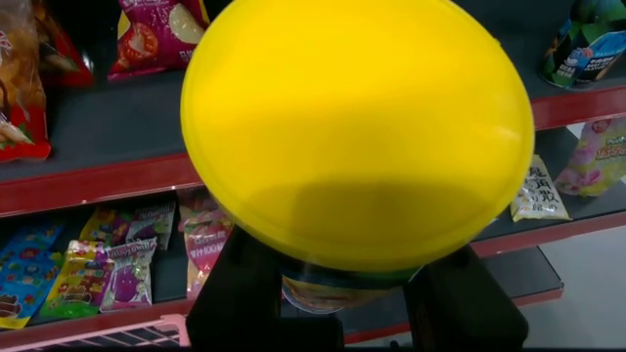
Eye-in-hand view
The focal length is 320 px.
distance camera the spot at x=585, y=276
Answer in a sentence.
The spot at x=585, y=276 has a depth from the camera of 116.0 centimeters.
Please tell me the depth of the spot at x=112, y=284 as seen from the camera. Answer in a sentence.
Relative to the camera, the spot at x=112, y=284 sits at a depth of 65.7 centimeters.
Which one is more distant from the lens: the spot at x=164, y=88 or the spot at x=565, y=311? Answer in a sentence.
In this photo, of the spot at x=164, y=88 and the spot at x=565, y=311, the more distant one is the spot at x=565, y=311.
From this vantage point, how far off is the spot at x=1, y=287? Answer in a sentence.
The depth of the spot at x=1, y=287 is 68.6 centimeters.
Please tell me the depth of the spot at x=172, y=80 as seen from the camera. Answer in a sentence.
The spot at x=172, y=80 has a depth from the camera of 43.9 centimeters.
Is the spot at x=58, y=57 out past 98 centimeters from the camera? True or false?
False.
